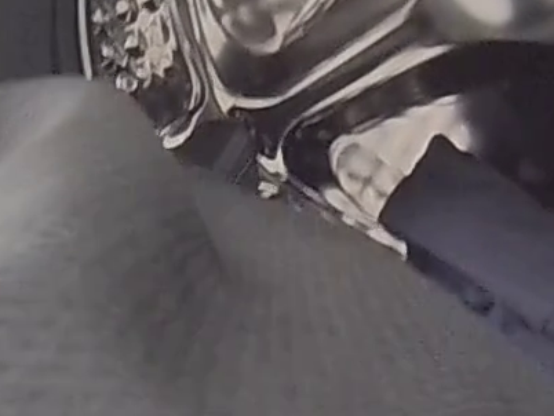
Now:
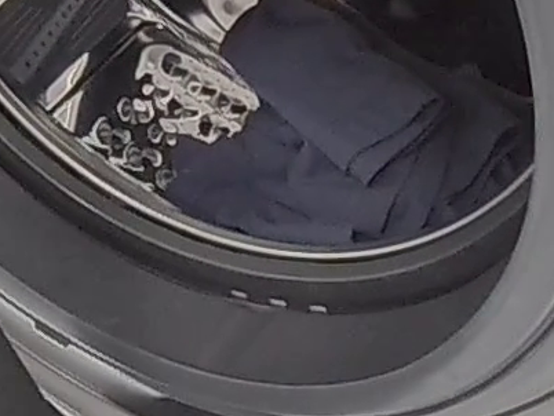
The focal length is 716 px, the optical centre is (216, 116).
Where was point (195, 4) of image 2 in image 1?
[326, 177]
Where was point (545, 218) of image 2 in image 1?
out of view
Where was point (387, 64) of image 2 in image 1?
out of view
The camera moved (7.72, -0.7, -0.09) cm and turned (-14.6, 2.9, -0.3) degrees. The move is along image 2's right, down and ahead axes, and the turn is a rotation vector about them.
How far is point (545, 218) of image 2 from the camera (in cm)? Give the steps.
In image 1: out of view, so can't triangulate
Depth by eye: about 14.6 cm
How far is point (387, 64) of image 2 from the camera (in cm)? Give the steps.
In image 1: out of view, so can't triangulate
Depth by eye: about 36.5 cm
